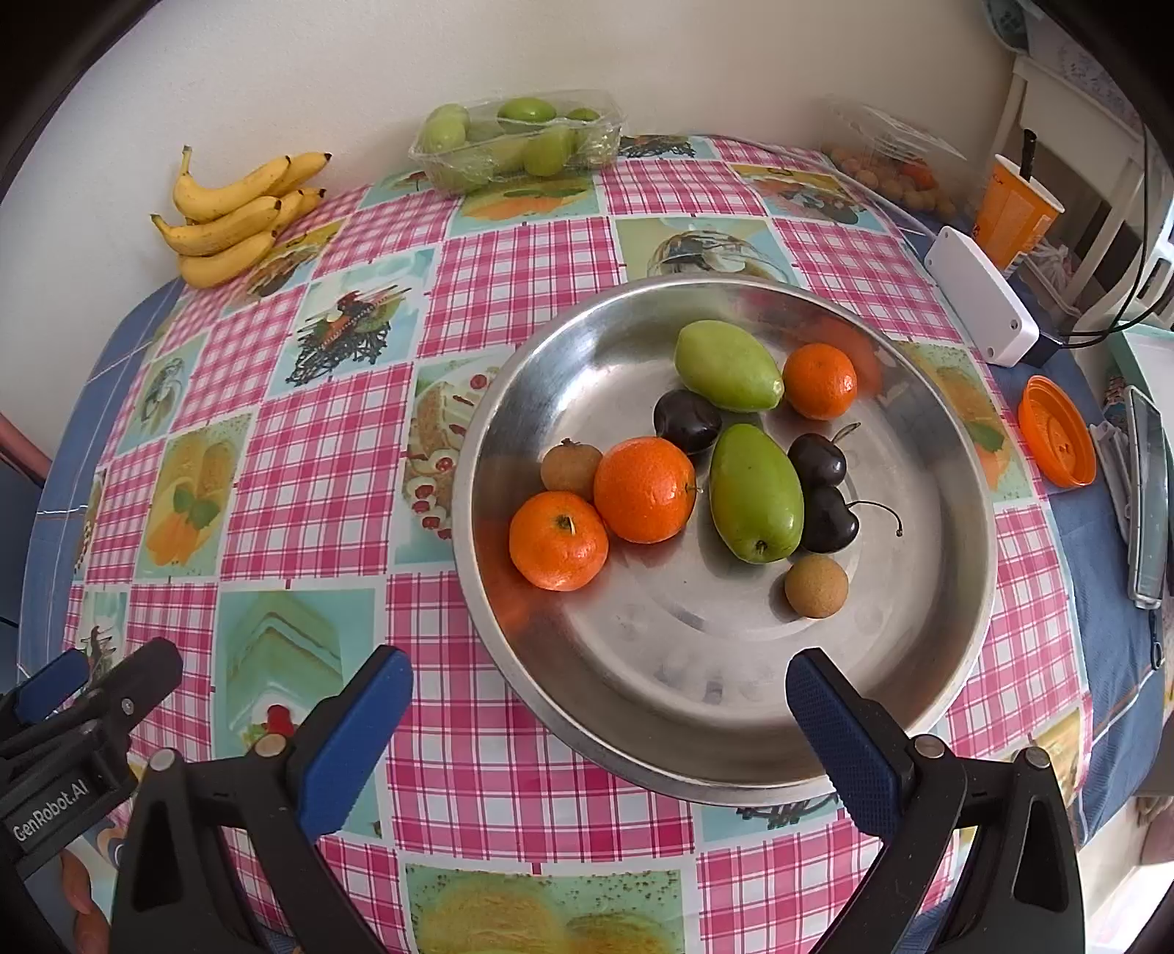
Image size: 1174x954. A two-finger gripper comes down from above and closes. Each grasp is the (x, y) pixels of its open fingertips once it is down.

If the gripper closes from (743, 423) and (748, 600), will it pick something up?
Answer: Yes

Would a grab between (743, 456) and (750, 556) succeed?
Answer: No

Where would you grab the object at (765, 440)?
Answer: [[699, 441], [806, 566]]

